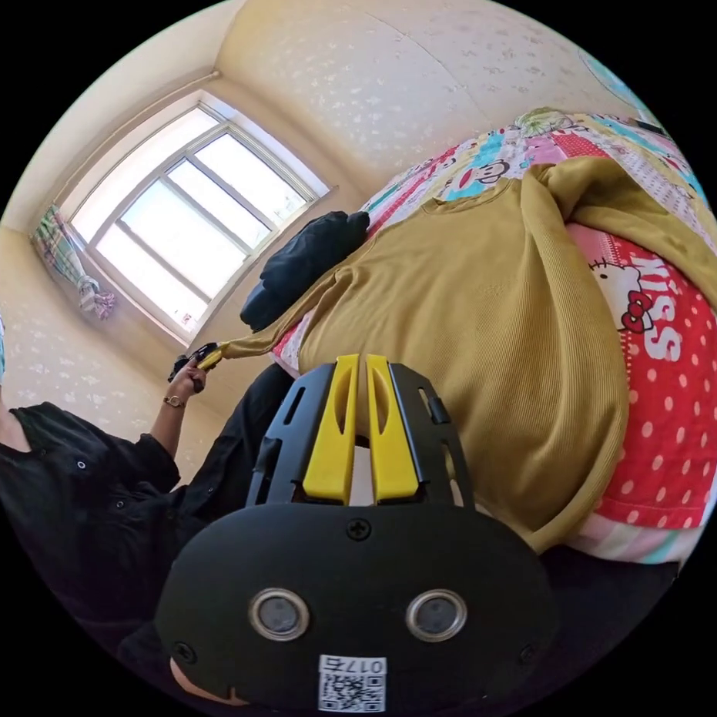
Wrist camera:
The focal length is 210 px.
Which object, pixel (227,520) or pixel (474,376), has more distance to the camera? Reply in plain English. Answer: Pixel (474,376) is further away.
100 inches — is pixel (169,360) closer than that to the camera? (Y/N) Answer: Y
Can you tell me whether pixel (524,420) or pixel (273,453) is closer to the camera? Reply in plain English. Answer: Pixel (273,453) is closest.
